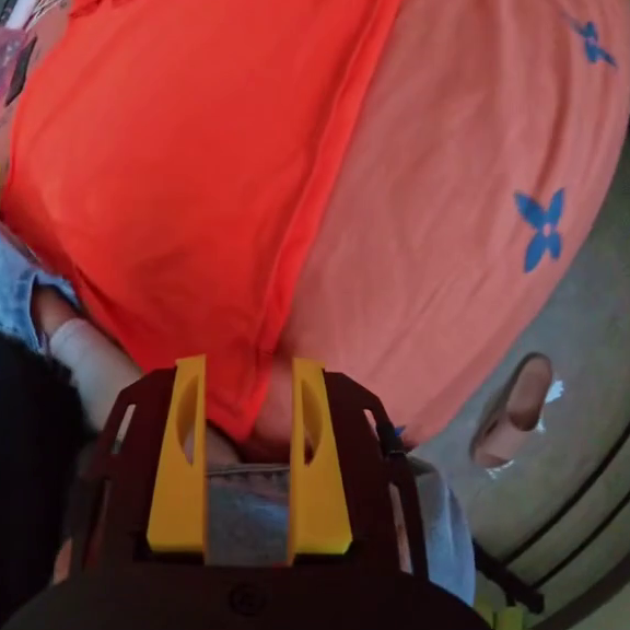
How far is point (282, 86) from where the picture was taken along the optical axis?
174 millimetres

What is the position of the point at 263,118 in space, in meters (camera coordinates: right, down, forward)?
(-0.026, -0.128, 0.180)

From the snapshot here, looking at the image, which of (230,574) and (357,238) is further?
(357,238)

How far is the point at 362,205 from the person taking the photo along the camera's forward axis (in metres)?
0.17

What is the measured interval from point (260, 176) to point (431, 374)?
15.7 centimetres

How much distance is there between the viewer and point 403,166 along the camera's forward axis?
0.525ft

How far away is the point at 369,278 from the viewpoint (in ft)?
0.56

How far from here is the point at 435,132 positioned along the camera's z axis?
0.501 ft

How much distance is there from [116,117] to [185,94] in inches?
3.56

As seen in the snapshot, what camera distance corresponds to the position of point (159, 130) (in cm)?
20.6

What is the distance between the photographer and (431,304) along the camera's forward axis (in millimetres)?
167

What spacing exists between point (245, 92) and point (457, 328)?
200 mm

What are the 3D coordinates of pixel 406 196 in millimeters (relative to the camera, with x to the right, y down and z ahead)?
(51, -63, 162)

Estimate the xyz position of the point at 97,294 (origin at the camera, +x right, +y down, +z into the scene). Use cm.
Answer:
(-21.5, -2.7, 25.9)

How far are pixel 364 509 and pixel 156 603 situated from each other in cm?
4.9

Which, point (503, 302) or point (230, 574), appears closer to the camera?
point (230, 574)

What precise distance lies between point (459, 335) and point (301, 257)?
10.0 cm

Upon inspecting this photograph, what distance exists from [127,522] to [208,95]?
25.8cm

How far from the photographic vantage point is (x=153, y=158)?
0.686ft

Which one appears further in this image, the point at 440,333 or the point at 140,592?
the point at 440,333

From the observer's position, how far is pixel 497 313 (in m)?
0.17
